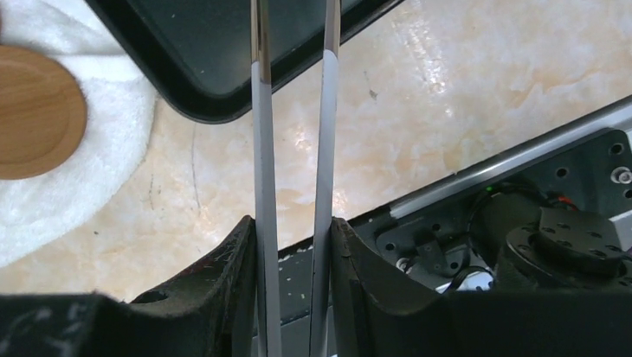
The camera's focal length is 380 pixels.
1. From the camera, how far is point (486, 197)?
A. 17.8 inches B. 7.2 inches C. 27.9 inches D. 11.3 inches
D
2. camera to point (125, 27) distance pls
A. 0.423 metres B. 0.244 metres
B
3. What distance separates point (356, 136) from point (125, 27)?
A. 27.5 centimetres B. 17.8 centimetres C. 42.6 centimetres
B
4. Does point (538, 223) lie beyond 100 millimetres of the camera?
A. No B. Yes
B
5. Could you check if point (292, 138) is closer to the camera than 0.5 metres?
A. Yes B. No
A
